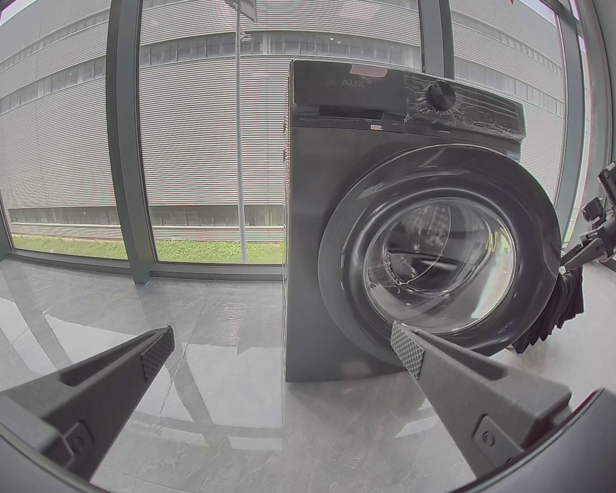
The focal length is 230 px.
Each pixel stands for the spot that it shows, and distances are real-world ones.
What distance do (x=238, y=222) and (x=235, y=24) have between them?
952 mm

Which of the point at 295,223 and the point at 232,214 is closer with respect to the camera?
the point at 295,223

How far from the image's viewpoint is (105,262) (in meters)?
1.07

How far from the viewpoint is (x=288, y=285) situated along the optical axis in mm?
504

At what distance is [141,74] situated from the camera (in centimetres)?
72.8

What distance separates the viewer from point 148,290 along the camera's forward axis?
1002 mm

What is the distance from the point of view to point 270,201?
1.09 m

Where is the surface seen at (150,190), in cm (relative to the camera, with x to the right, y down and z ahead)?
(-79.2, -26.7, 98.2)

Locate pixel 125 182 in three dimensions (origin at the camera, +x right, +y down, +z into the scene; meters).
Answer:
(-0.812, -0.266, 0.818)

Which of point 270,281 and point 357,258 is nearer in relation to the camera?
point 357,258

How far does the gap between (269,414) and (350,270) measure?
1.558 ft

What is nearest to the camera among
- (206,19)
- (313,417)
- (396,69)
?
(396,69)

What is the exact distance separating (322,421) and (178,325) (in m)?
0.64

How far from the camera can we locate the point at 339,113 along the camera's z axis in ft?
1.19

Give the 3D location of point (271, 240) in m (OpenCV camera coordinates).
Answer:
(-0.184, -0.031, 1.176)

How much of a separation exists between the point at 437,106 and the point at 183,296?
117.5 centimetres

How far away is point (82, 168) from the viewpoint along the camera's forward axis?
856mm

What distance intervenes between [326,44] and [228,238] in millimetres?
1053

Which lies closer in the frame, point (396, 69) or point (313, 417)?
point (396, 69)

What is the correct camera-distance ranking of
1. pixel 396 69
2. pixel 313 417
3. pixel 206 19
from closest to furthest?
pixel 396 69, pixel 313 417, pixel 206 19

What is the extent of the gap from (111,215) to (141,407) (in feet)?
3.29

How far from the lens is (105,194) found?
941 mm

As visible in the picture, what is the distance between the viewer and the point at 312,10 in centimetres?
71.1
